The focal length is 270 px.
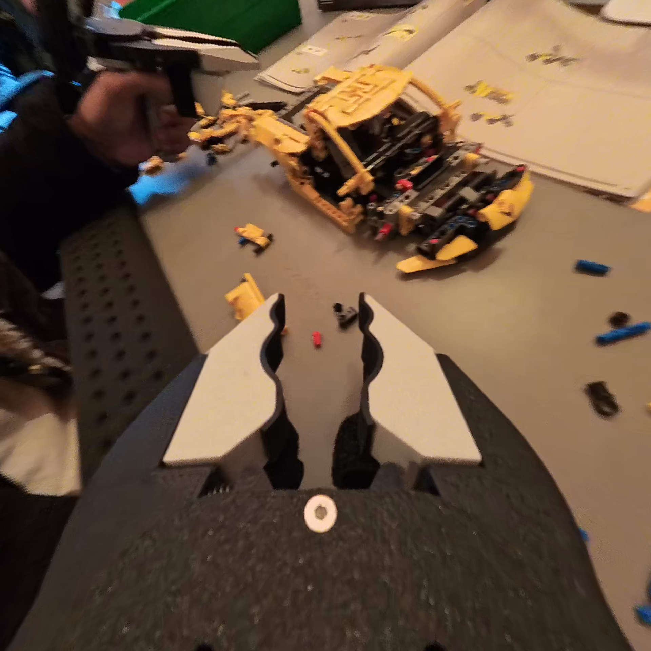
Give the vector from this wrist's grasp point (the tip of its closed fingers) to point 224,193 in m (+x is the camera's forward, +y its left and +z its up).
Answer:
(0.166, 0.117, 0.139)

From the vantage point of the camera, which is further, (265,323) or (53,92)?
(53,92)

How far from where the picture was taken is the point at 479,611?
3.9 cm

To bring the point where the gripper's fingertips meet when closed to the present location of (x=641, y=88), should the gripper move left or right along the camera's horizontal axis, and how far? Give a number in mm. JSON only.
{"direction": "right", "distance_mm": 250}

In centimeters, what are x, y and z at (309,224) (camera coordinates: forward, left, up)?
(25.5, 1.5, 9.4)

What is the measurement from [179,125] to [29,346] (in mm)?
286

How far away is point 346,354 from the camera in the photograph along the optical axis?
0.612 feet

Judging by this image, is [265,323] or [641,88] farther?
[641,88]

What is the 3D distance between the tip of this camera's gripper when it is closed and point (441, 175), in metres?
0.14

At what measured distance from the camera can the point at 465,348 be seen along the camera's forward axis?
167 mm

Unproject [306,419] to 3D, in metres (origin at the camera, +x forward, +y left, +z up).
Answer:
(0.174, 0.012, -0.060)

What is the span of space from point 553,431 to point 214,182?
39.2cm

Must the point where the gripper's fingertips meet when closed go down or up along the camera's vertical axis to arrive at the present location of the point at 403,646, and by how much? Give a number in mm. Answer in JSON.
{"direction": "down", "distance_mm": 58}

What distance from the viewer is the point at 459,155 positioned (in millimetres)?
202

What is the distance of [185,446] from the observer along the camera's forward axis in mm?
65

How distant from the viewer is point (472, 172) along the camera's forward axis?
19.5 cm

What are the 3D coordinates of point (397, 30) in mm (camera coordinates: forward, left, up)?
(299, -79, 324)

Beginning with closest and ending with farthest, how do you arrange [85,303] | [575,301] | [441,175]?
[575,301]
[441,175]
[85,303]

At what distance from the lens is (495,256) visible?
0.19 metres

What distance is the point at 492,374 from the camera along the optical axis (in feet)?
0.51

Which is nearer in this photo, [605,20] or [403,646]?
[403,646]

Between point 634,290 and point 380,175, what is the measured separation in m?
0.18

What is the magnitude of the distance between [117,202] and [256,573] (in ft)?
1.49

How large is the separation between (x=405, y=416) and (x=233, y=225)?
27.7 centimetres

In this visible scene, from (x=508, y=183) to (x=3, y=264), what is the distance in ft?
1.48

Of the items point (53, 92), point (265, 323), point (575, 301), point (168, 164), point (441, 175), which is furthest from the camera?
point (168, 164)

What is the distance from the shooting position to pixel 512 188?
189 millimetres
